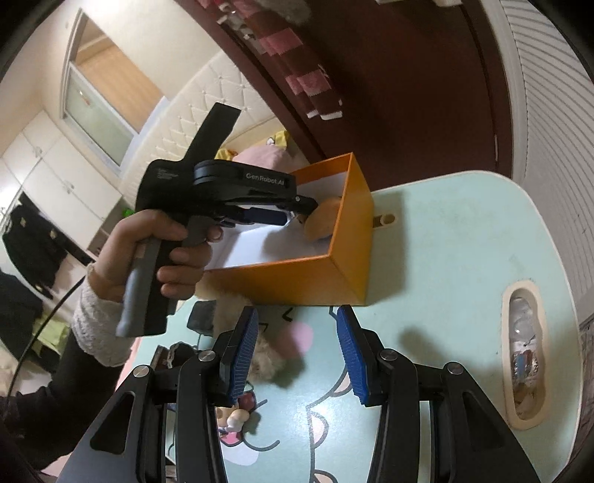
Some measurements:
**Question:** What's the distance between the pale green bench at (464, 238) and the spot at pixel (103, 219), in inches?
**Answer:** About 94.0 inches.

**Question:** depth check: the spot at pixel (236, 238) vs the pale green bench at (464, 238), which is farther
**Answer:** It would be the spot at pixel (236, 238).

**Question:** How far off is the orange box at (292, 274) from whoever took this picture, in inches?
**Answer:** The camera is 6.8 inches from the orange box at (292, 274).

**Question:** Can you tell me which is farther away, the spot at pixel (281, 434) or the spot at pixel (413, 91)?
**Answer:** I think the spot at pixel (413, 91).

